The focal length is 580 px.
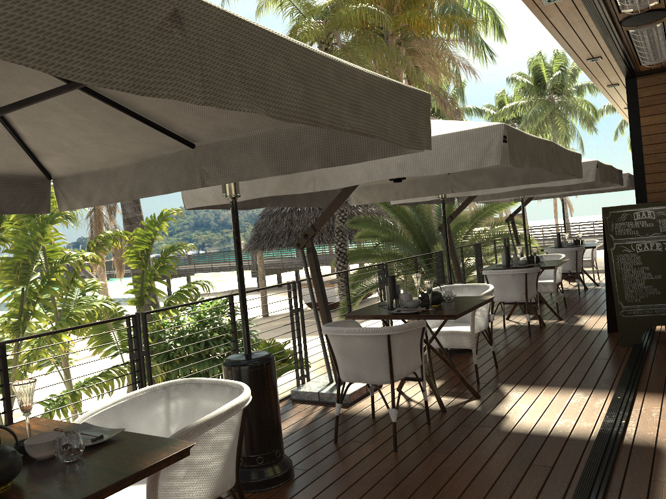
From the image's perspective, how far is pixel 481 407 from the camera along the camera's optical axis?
428cm

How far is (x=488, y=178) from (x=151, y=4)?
474 centimetres

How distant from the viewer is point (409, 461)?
341cm

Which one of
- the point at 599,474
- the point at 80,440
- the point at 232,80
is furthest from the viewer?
the point at 599,474

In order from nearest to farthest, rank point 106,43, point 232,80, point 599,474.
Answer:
1. point 106,43
2. point 232,80
3. point 599,474

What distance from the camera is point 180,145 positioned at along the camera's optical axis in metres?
2.78

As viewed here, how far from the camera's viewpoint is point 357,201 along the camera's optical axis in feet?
20.3

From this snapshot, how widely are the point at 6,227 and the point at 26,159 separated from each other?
7.89 metres

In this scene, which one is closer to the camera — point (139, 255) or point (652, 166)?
point (652, 166)

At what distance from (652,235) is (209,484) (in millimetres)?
5264

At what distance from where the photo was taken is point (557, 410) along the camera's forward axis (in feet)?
13.3

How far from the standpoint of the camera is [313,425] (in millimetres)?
4214

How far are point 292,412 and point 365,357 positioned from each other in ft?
4.10

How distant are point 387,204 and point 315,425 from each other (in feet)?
36.3

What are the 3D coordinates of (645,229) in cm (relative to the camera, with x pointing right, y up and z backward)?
(317, 9, -585)

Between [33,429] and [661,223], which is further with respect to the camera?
[661,223]

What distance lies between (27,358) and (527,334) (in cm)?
648

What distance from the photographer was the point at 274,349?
35.3ft

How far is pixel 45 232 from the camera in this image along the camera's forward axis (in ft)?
25.1

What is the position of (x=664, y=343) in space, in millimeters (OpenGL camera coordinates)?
(3262, -1034, -5677)

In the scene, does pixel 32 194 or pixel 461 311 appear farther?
pixel 461 311

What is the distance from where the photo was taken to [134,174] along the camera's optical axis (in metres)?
3.01

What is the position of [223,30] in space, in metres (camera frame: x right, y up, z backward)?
(-0.22, 0.42, -1.18)
